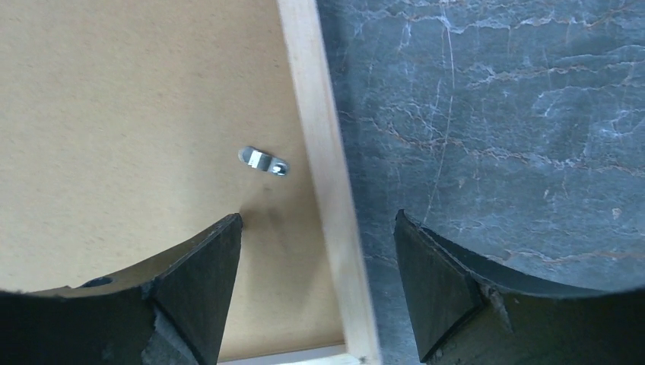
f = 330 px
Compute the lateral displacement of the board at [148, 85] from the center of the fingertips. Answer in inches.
The lateral shift required before the jaws line up with the board is 3.2 inches left.
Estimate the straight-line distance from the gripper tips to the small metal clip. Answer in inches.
Right now, the small metal clip is 1.7 inches from the gripper tips.
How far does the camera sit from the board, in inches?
The camera sees the board at a depth of 6.1 inches.
